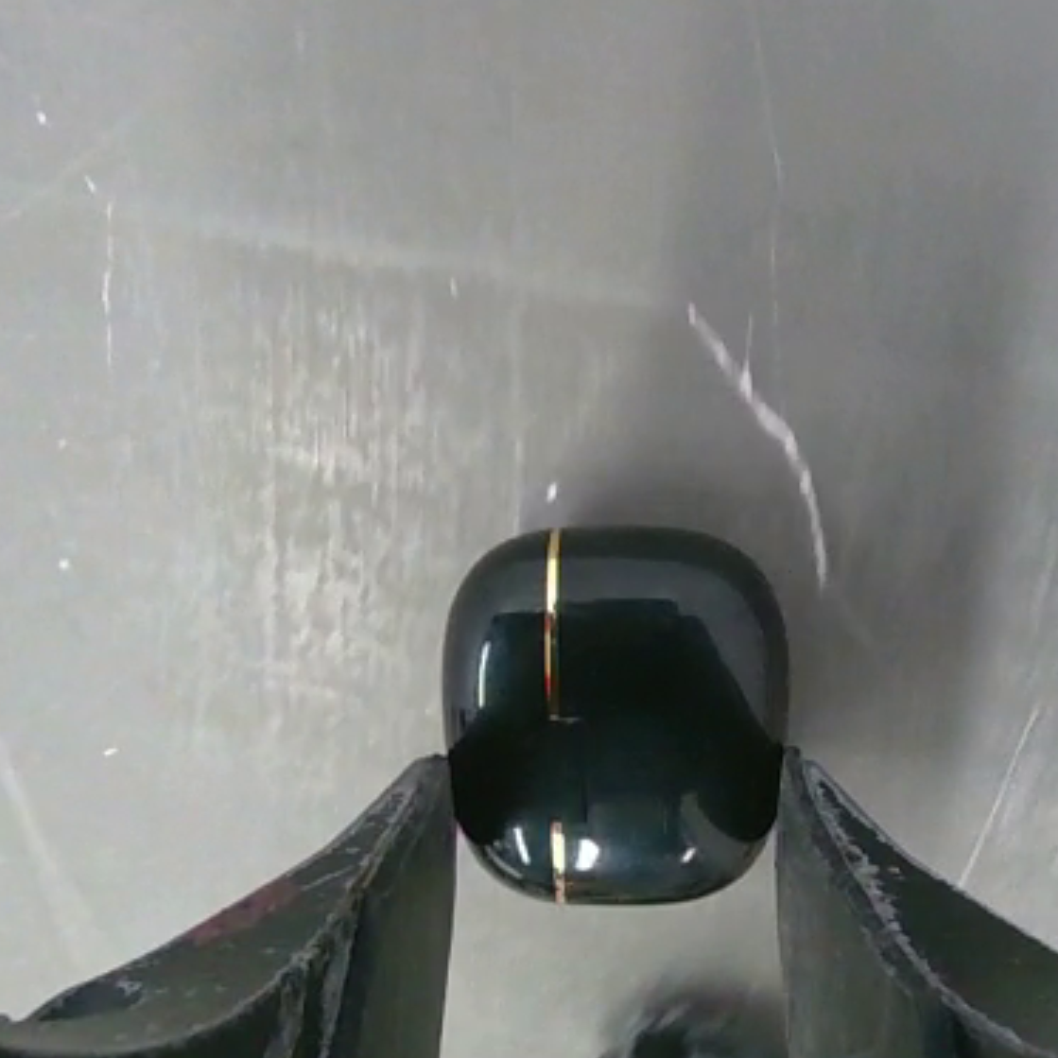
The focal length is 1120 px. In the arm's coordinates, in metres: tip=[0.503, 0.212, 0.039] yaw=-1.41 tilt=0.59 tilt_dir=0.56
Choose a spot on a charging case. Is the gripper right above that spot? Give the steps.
Charging case: at (611, 710)
Going straight down, the gripper lands at: (624, 778)
Offset right in the image ≈ -0.001 m
Offset up in the image ≈ 0.012 m
Image right, in the arm's axes = (cos(yaw), sin(yaw)) = (cos(-1.41), sin(-1.41)) = (0.160, -0.987)
Image up, in the arm's axes = (-sin(yaw), cos(yaw)) = (0.987, 0.160)
Move = offset right × image right + offset up × image up = -0.001 × (0.160, -0.987) + 0.012 × (0.987, 0.160) = (0.012, 0.003) m
New position = tip + move = (0.503, 0.212) + (0.012, 0.003) = (0.515, 0.215) m
Distance to move = √(0.012² + 0.003²) = 0.012 m
Lined up (within 0.02 m)? 0.012 < 0.02, so yes
